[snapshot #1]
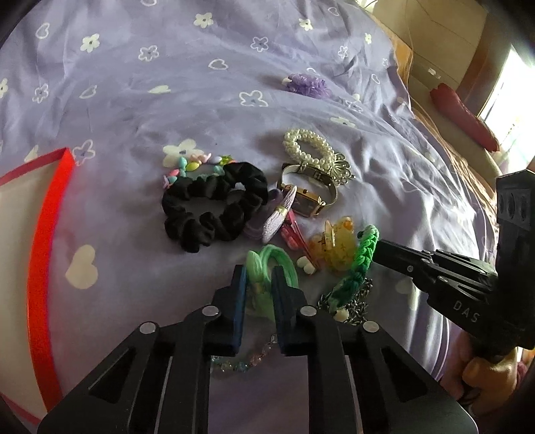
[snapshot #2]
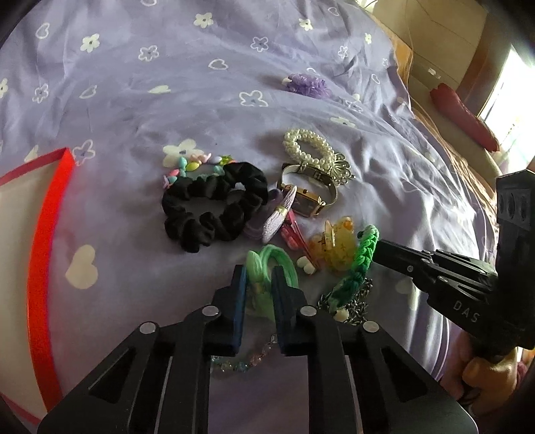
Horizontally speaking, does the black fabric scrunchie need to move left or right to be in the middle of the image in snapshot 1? right
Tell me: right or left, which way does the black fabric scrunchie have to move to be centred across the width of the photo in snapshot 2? right
